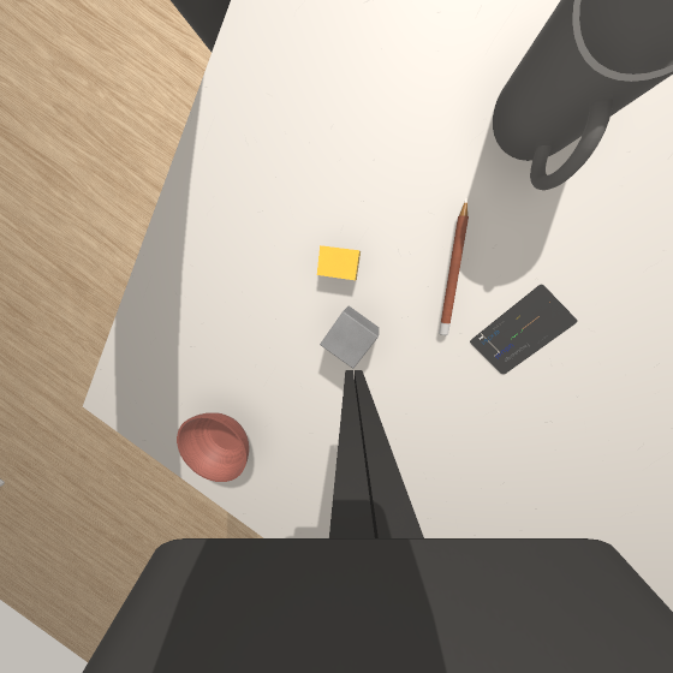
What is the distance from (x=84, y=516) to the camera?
186.0 centimetres

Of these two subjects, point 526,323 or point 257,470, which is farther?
point 257,470

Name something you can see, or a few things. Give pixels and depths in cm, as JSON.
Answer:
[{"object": "mug", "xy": [578, 82], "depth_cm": 14.2}, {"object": "block", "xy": [350, 337], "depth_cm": 25.1}, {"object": "card", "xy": [523, 329], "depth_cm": 26.0}, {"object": "pen", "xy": [454, 269], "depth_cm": 25.0}, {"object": "bowl", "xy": [213, 446], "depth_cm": 36.9}]

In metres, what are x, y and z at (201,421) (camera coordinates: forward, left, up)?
(0.351, 0.189, -0.118)

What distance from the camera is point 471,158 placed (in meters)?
0.232

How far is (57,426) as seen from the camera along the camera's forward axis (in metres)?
1.662

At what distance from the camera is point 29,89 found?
1.125 meters

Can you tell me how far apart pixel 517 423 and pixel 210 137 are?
462 mm

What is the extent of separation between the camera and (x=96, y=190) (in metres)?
1.189

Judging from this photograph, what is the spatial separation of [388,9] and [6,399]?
9.139 ft

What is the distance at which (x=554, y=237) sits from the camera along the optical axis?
0.775 ft

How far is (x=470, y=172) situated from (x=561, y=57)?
0.311ft

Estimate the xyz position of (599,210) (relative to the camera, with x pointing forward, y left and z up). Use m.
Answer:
(0.225, -0.235, 0.113)

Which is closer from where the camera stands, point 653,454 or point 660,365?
point 660,365

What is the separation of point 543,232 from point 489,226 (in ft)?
0.158

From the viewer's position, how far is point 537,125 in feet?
0.597

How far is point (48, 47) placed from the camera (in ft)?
3.491

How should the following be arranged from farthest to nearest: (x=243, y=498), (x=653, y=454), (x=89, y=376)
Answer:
(x=89, y=376), (x=243, y=498), (x=653, y=454)
